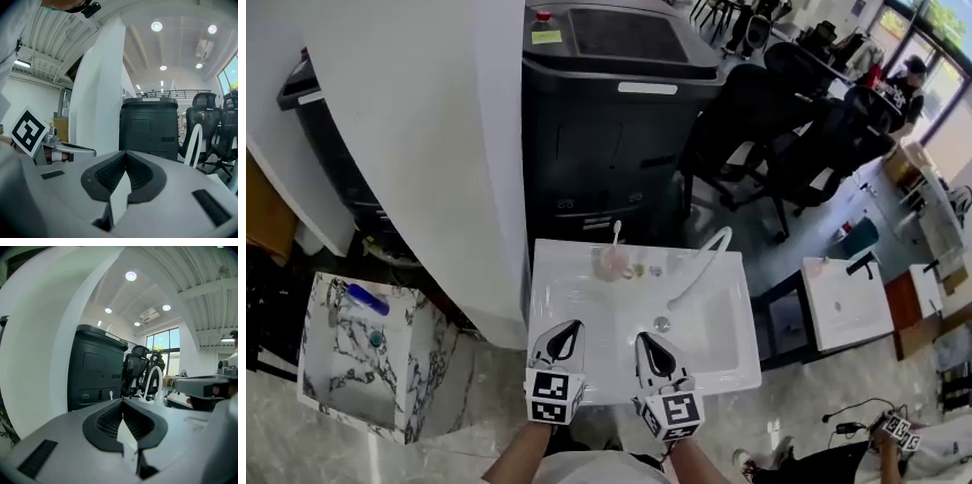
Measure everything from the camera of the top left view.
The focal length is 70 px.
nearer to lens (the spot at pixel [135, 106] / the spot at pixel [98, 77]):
the spot at pixel [98, 77]
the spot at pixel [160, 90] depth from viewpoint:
197.9 inches
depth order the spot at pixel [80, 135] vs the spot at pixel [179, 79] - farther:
the spot at pixel [179, 79]
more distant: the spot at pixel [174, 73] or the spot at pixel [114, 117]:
the spot at pixel [174, 73]
